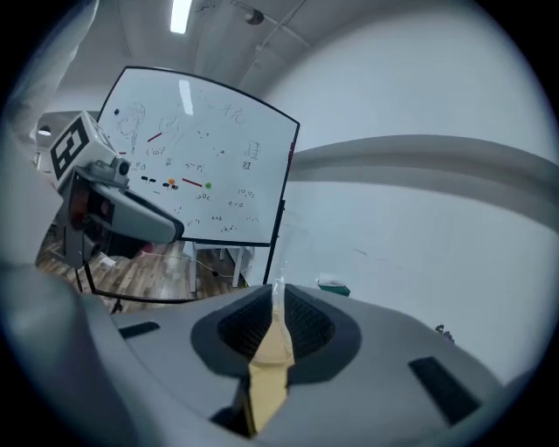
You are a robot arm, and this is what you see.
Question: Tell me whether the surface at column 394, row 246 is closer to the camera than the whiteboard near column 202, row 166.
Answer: Yes

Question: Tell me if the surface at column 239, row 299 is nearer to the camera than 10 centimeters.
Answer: Yes

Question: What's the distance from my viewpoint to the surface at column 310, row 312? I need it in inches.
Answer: The camera is 2.7 inches from the surface at column 310, row 312.

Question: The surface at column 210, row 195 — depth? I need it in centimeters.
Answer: That's 63.0 centimeters.

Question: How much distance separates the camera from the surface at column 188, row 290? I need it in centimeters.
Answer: It's roughly 120.3 centimeters from the lens.

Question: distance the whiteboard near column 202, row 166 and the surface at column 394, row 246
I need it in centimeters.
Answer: I'd say 95.6 centimeters.

